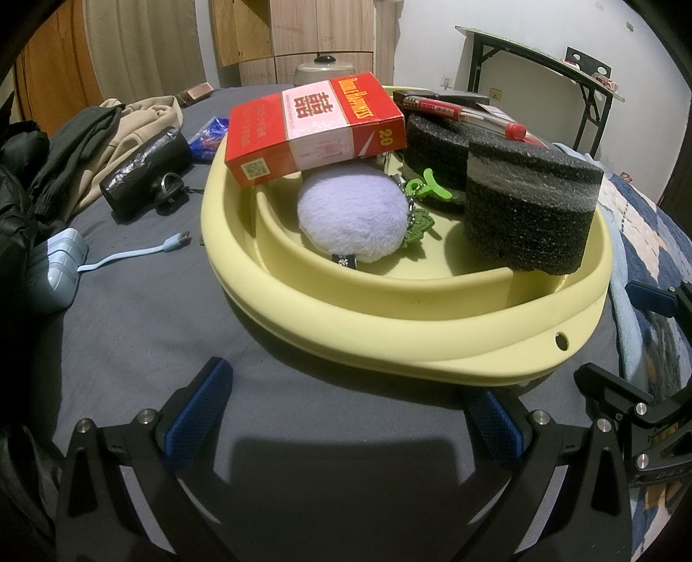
(1) Pixel x=544, y=397 is how far from the camera? Give it in millimetres.
Solution: about 92 mm
(2) From the camera, how far is pixel x=470, y=168? Give it in millimetres.
Solution: about 89 mm
(3) pixel x=445, y=231 further than 300 mm from cam
Answer yes or no.
Solution: no
(4) Q: distance between pixel x=470, y=168 and pixel x=323, y=112? Give it in millimetres.
Solution: about 76 mm
(5) Depth reading at pixel x=160, y=473? Give it in millimetres.
Solution: about 43 mm
(6) What's the camera's distance to pixel x=323, y=112? Give it in millimetres.
Solution: about 112 mm
